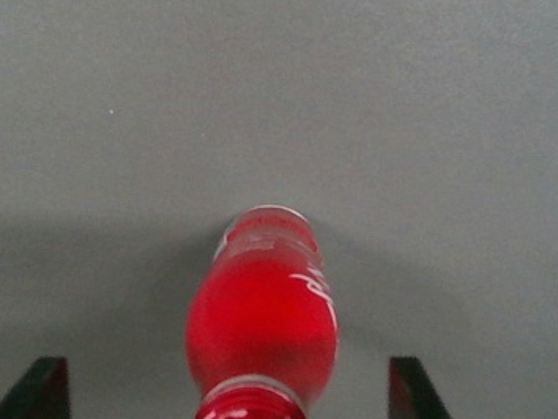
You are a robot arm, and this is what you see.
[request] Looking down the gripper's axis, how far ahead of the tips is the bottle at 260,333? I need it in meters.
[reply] Something like 0.020m.
